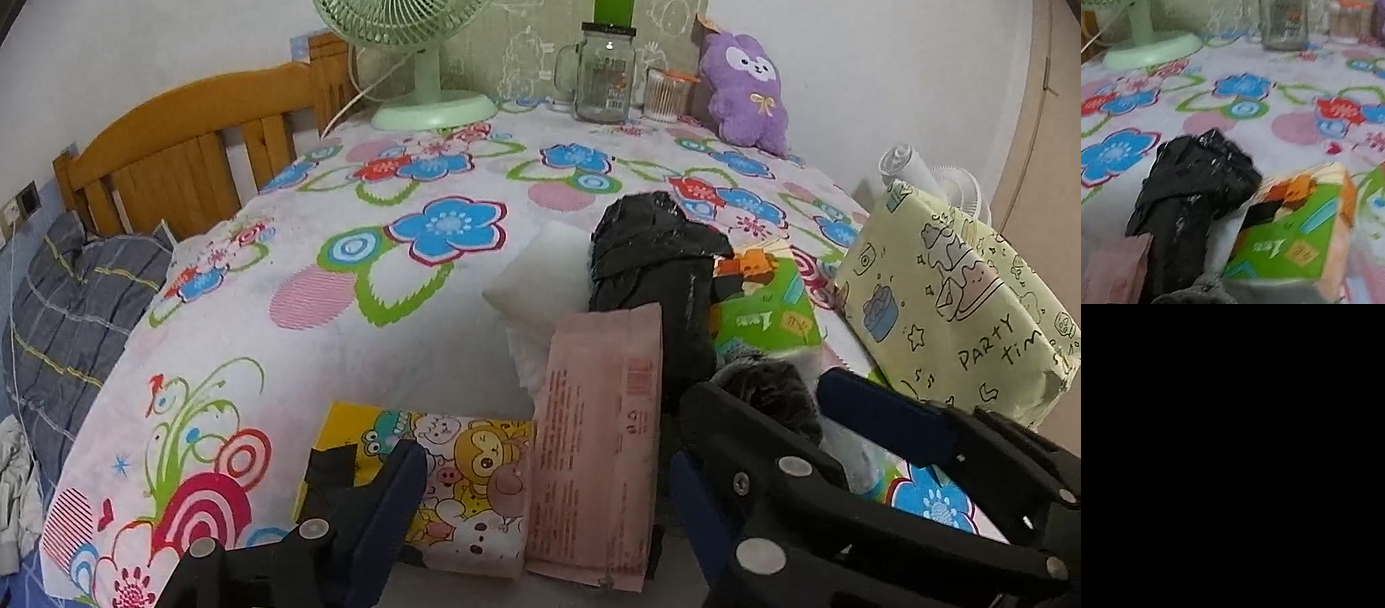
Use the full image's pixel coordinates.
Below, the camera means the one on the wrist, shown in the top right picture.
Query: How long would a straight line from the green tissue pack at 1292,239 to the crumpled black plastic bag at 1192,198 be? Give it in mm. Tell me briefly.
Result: Roughly 48 millimeters in a straight line.
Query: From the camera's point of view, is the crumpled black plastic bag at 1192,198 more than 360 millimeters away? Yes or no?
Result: No
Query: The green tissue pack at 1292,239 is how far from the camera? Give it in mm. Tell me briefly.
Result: 147 millimeters, roughly.
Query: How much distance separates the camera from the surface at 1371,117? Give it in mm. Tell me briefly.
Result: Roughly 335 millimeters.
